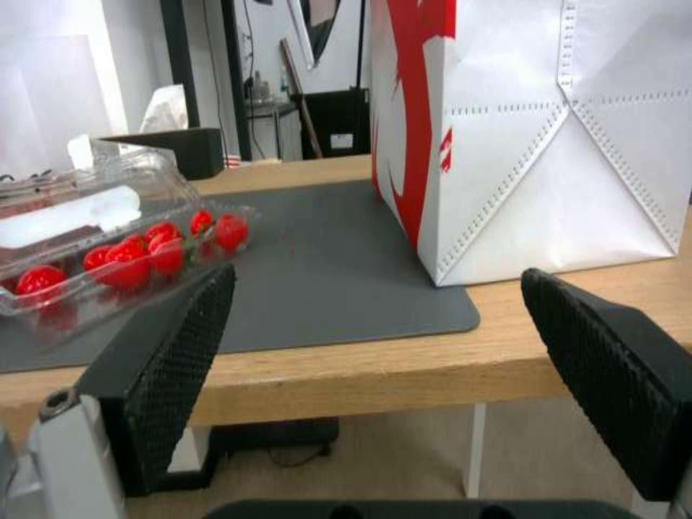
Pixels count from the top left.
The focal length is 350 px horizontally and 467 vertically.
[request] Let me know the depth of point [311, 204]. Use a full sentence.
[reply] The picture puts point [311, 204] at a depth of 494 mm.
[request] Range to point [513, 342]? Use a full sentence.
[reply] The estimated depth of point [513, 342] from the camera is 207 mm.
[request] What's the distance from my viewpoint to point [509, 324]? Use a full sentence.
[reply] Judging by eye, point [509, 324] is 222 mm from the camera.
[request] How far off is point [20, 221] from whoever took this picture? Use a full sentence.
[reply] Point [20, 221] lies at roughly 331 mm from the camera.
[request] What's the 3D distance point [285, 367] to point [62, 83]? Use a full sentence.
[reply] In the real scene, point [285, 367] and point [62, 83] are separated by 838 mm, point to point.
